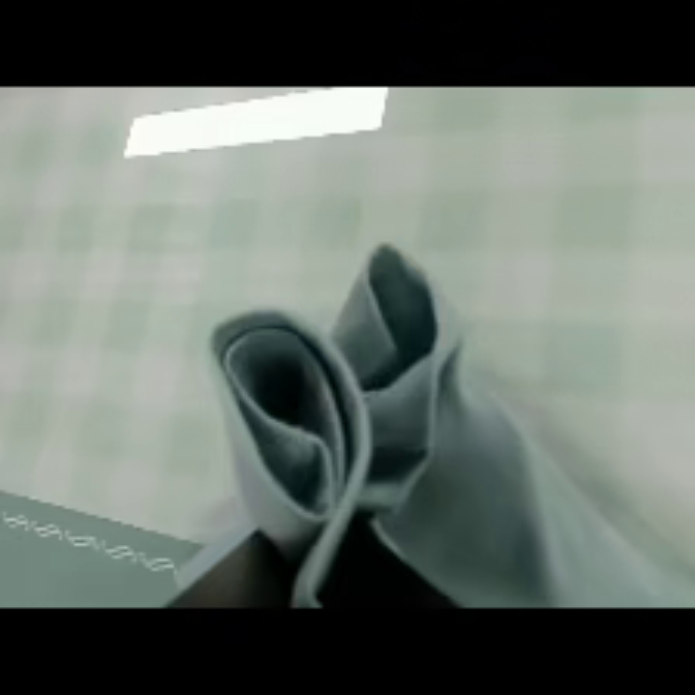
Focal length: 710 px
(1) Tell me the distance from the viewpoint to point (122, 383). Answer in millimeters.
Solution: 504 mm
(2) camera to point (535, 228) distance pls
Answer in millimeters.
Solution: 385 mm
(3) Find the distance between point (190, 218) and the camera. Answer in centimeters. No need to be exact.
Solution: 51 cm
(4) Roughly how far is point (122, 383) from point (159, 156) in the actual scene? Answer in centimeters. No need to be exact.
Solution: 18 cm
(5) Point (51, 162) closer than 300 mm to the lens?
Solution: no
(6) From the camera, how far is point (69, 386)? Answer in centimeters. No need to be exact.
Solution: 53 cm
